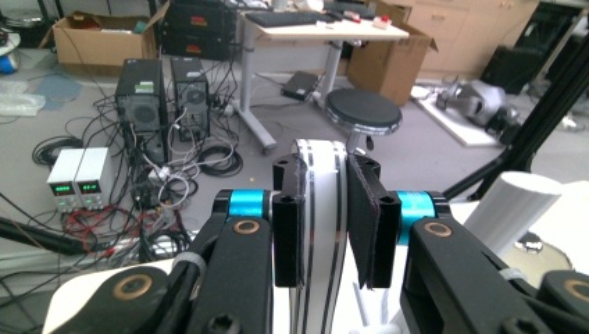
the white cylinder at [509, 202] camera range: 12 centimetres
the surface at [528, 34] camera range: 282 centimetres
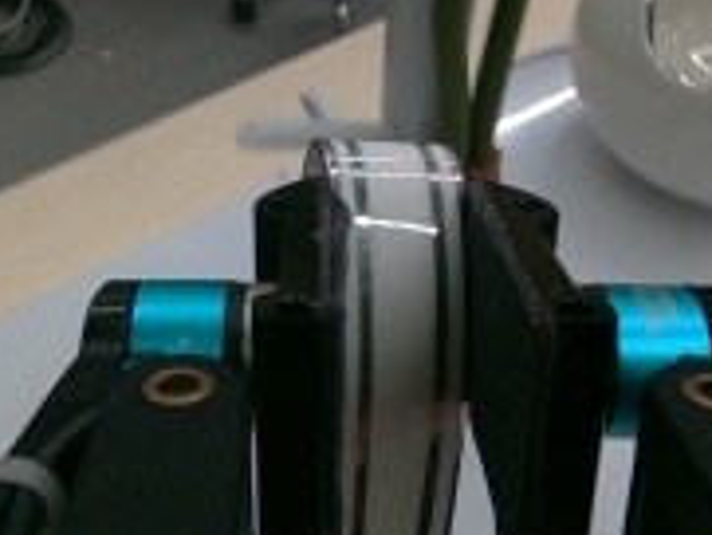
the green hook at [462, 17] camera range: 18 centimetres
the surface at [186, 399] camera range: 7 centimetres
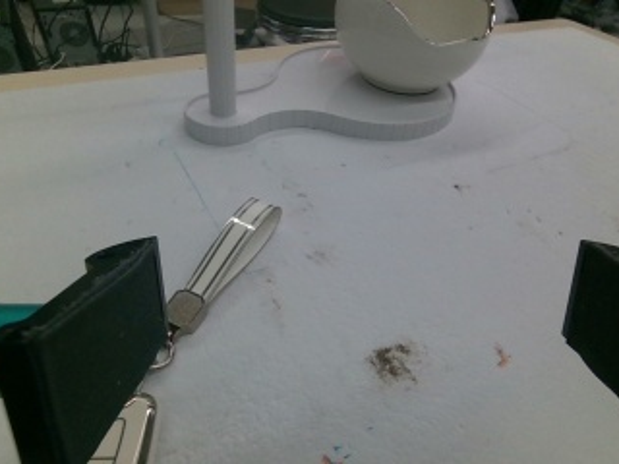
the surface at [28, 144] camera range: 29 centimetres
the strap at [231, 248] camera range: 22 centimetres
